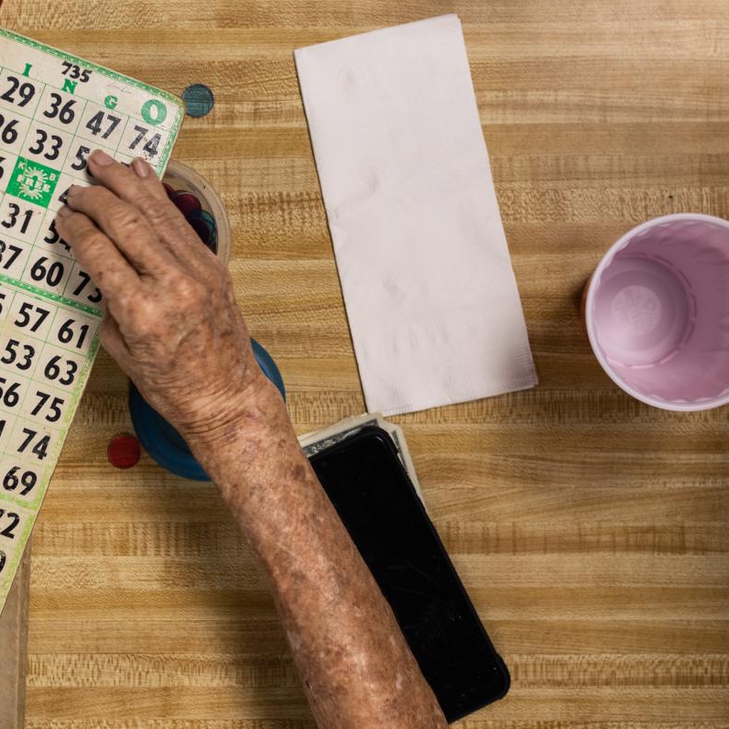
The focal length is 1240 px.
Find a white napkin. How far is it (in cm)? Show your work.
Location: (416, 217)
Edge pixels: (375, 35), (453, 401)
Span in the image = sqrt((453 - 375)^2 + (401 - 35)^2) = 374 px
Real span: about 19.3 cm
Distance from the camera = focal length * real span / span in the image = 1240 * 19.3 / 374 = 64.0 cm
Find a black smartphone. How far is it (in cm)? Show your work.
Location: (413, 569)
Edge pixels: (345, 440), (480, 706)
Span in the image = sqrt((480 - 345)^2 + (706 - 440)^2) = 298 px
Real span: about 15.1 cm
Distance from the camera = focal length * real span / span in the image = 1240 * 15.1 / 298 = 62.8 cm
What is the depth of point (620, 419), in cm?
63.6
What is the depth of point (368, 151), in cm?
64.0
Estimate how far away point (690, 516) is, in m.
0.632
